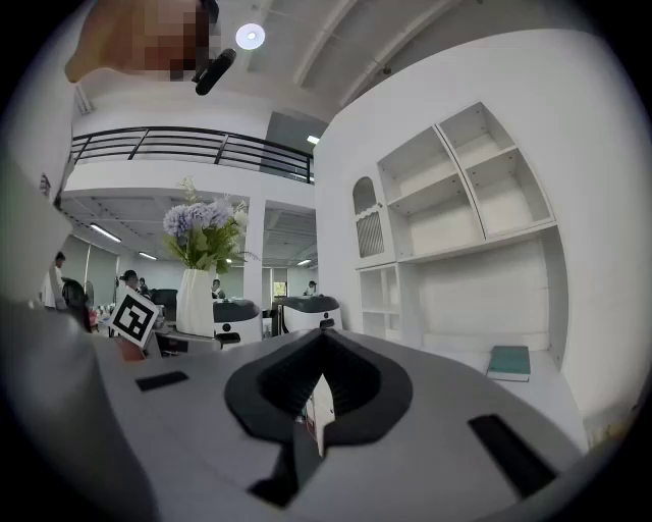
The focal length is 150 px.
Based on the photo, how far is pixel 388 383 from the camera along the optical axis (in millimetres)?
49

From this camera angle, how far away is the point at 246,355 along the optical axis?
0.223 feet

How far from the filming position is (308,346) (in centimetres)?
8.6

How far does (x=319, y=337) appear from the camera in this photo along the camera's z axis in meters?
0.10

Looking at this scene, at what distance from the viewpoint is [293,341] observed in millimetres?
88

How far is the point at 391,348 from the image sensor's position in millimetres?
77

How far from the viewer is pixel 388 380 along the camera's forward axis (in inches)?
2.00

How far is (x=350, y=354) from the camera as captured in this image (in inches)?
3.03

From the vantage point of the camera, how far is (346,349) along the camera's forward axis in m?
0.08
